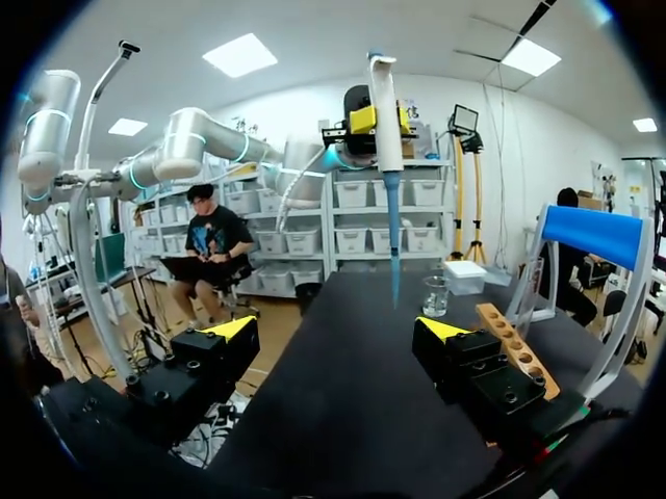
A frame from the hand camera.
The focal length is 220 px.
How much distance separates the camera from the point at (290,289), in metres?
Roughly 2.157m from the viewpoint.
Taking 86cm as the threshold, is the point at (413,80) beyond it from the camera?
yes
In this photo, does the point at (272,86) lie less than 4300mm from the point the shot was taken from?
yes
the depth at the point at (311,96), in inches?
It's 88.5in away.
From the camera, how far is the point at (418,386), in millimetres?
The depth is 263mm.
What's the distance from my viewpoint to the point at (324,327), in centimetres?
Roughly 46.0cm from the viewpoint.
